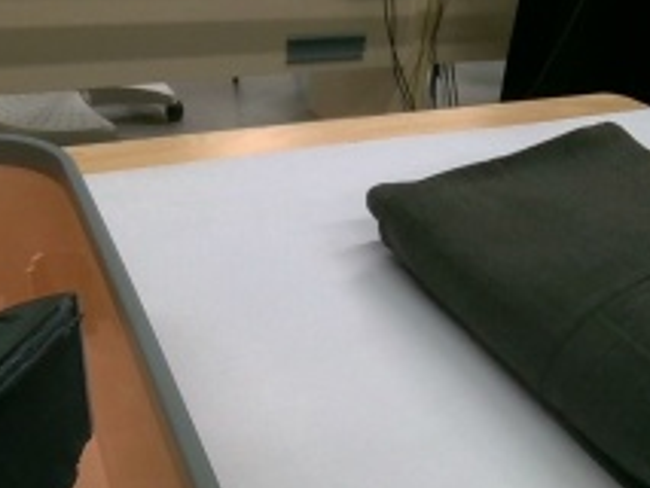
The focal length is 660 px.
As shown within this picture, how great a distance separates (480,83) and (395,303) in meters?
1.873

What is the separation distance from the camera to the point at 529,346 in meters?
0.264

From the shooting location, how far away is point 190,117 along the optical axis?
2158mm

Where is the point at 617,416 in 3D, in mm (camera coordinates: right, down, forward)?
(102, 60, 230)

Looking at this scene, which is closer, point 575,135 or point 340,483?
point 340,483

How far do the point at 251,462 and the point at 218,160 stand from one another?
0.269 meters

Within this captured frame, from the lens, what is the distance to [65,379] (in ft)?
0.272

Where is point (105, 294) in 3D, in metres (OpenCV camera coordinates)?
(-0.063, 0.014, 0.186)

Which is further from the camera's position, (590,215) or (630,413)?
(590,215)

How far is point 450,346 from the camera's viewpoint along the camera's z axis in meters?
0.303

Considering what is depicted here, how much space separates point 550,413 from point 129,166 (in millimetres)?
335

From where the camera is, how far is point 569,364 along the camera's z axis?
249 millimetres

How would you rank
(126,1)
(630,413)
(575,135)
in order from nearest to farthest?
(630,413) < (575,135) < (126,1)

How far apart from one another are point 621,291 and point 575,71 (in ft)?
4.576

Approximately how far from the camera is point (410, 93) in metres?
1.776

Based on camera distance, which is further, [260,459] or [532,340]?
[532,340]

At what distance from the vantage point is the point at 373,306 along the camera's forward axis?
32.5 cm

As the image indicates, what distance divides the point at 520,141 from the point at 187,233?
0.980 ft

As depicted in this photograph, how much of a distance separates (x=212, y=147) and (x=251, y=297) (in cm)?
22.7

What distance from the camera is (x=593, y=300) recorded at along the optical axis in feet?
0.857

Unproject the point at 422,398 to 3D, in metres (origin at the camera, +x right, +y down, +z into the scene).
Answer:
(0.040, 0.064, 0.272)

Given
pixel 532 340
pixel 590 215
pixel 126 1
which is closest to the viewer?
pixel 532 340

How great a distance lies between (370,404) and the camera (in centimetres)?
26.5
